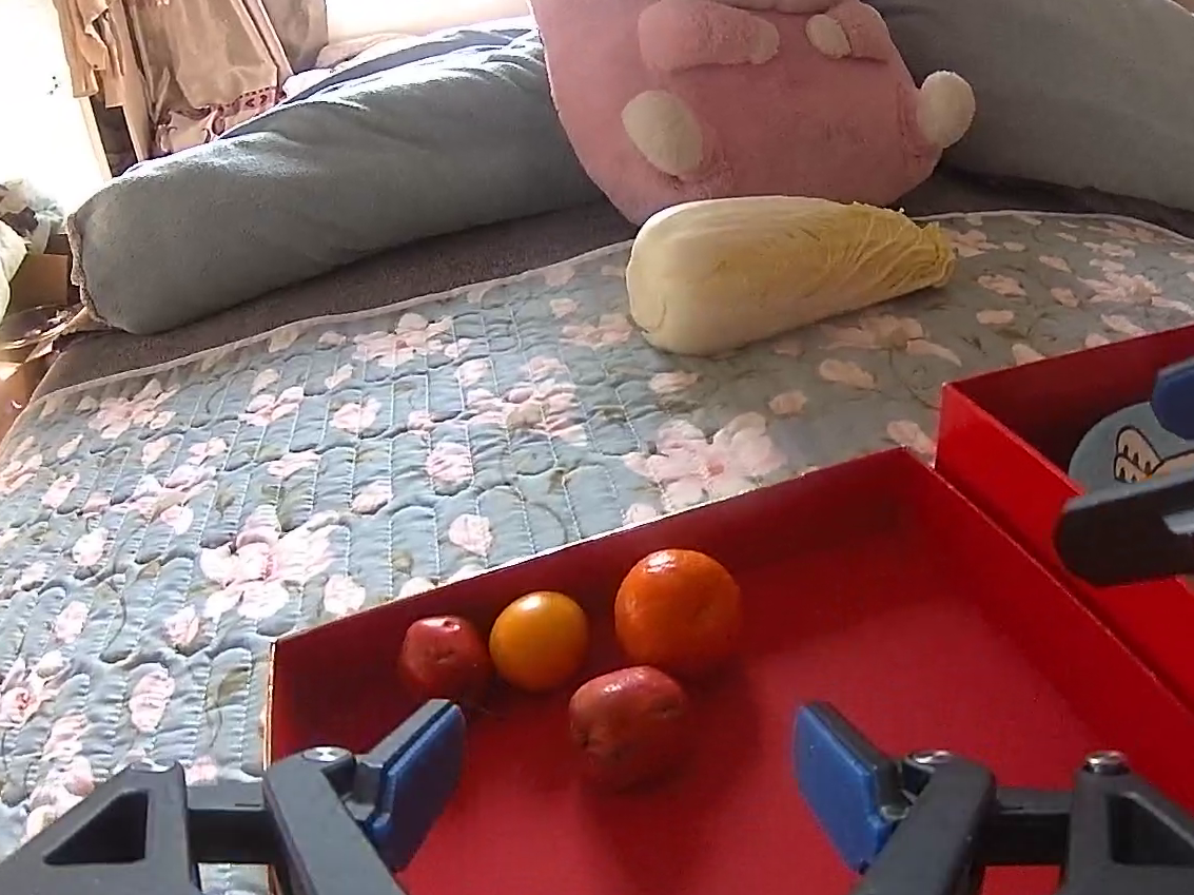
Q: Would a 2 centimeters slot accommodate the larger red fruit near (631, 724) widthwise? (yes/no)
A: no
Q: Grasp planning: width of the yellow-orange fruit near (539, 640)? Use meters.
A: Approximately 0.032 meters.
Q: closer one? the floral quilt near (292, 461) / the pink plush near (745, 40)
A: The floral quilt, I think.
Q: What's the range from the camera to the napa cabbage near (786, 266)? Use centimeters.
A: Somewhere near 39.6 centimeters.
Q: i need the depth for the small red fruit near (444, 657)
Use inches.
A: The camera is 9.3 inches from the small red fruit near (444, 657).
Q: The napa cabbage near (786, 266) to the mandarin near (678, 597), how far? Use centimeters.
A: ~23.7 centimeters
